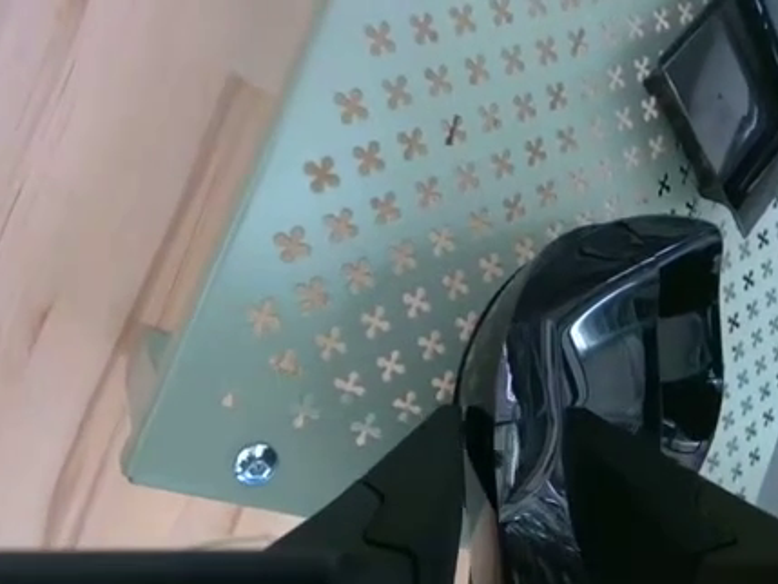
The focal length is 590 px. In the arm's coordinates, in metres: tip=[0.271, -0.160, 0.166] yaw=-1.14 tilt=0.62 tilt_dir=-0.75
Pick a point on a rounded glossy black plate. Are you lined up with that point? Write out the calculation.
Rounded glossy black plate: pixel (602, 354)
Where the gripper would land, going straight down: (515, 433)
Error right in the picture ≈ 0.021 m
Error up in the picture ≈ 0.012 m
Picture right, in the arm's axes = (cos(yaw), sin(yaw)) = (cos(-1.14), sin(-1.14)) = (0.418, -0.909)
Picture up, in the arm's axes = (-sin(yaw), cos(yaw)) = (0.909, 0.418)
Move = error right * picture right + error up * picture up = 0.021 * (0.418, -0.909) + 0.012 * (0.909, 0.418) = (0.020, -0.014) m
Goal = tip + move = (0.271, -0.160) + (0.020, -0.014) = (0.291, -0.174) m
Length of the move = sqrt(0.020^2 + (-0.014)^2) = 0.024 m
Lined up (within 0.02 m)? 0.024 >= 0.02, so no
